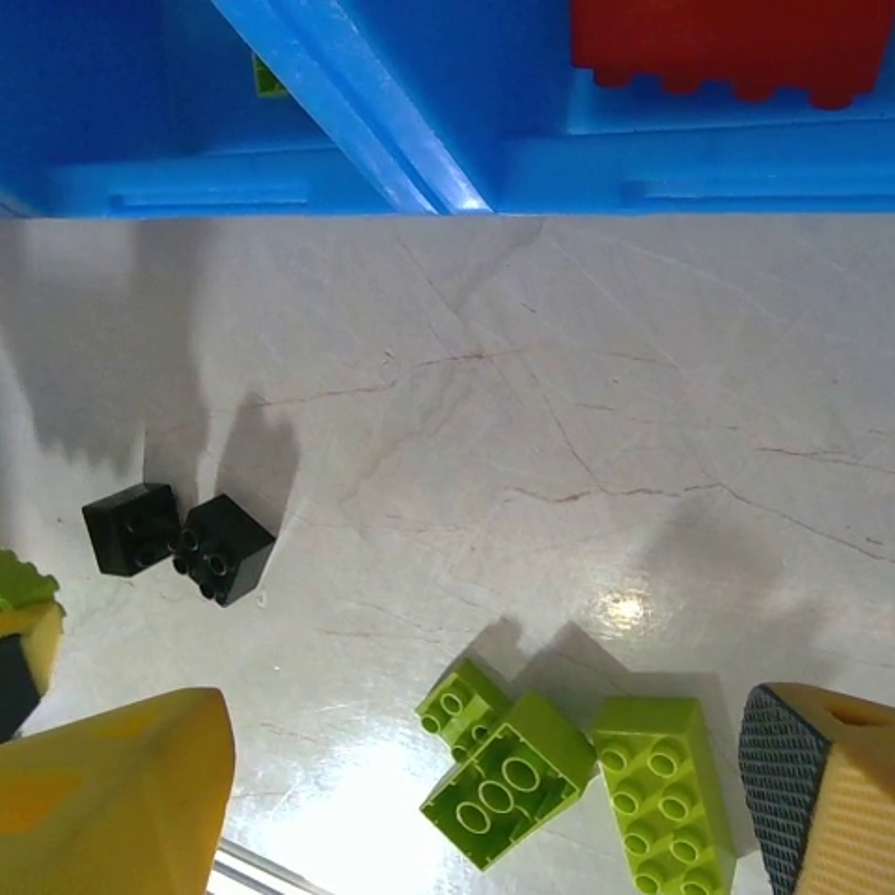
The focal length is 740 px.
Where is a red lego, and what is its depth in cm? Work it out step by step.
Pixel: (823, 47)
Edge pixels: (573, 55), (882, 55)
Span in the image = 882 - 573 = 309 px
Real span: about 6.5 cm
Depth = focal length * real span / span in the image = 740 * 6.5 / 309 = 15.6 cm
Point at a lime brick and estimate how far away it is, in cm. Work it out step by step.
Pixel: (653, 741)
Edge pixels: (615, 809), (718, 784)
Span in the image = sqrt((718 - 615)^2 + (809 - 784)^2) = 106 px
Real span: about 3.4 cm
Depth = focal length * real span / span in the image = 740 * 3.4 / 106 = 23.7 cm
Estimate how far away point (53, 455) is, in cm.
36.2
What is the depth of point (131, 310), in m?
0.30
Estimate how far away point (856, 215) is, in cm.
17.6
